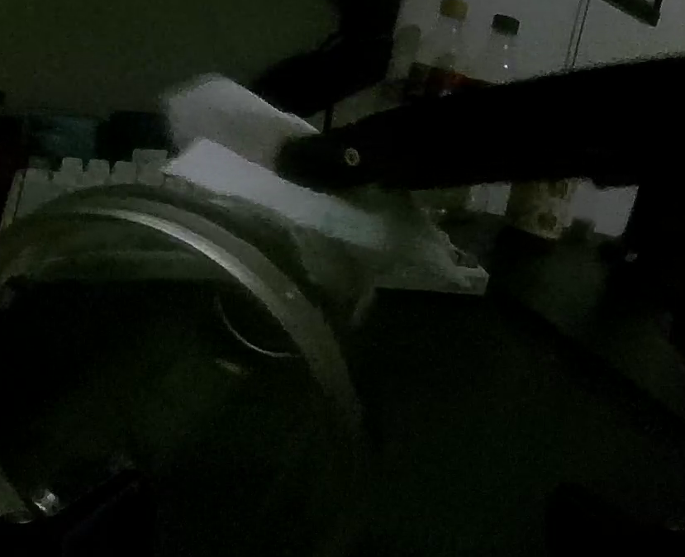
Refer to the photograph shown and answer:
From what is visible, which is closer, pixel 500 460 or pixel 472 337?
pixel 500 460

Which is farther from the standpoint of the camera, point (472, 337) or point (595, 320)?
point (595, 320)

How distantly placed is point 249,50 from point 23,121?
235 millimetres

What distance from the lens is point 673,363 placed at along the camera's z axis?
0.40 m

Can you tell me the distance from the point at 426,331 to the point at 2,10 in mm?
458

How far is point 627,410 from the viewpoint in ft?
1.01

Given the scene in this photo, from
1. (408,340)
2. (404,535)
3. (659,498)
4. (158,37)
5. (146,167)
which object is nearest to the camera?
(404,535)

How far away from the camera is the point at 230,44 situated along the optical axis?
574 mm

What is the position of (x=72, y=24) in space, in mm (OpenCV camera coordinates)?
(-244, -233, 499)

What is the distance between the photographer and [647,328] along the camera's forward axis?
0.47 metres

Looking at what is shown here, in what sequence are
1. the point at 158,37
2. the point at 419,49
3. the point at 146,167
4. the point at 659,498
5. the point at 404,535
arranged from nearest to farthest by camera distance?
the point at 404,535 < the point at 659,498 < the point at 146,167 < the point at 158,37 < the point at 419,49

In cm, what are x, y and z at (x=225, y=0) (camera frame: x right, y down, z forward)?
(-11.3, -26.8, 55.5)

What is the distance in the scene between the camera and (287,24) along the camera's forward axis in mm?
591

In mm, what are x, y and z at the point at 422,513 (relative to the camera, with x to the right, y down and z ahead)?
(26, 76, 193)

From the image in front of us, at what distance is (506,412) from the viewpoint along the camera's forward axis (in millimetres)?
276

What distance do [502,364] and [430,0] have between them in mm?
478

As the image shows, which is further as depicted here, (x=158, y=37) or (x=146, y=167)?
(x=158, y=37)

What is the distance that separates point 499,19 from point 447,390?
0.52 meters

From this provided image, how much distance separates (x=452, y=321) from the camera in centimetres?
37.4

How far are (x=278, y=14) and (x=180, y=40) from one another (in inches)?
3.97

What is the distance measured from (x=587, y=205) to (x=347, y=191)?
79.1cm

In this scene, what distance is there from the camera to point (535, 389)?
30.8 centimetres

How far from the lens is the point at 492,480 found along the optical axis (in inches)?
8.69
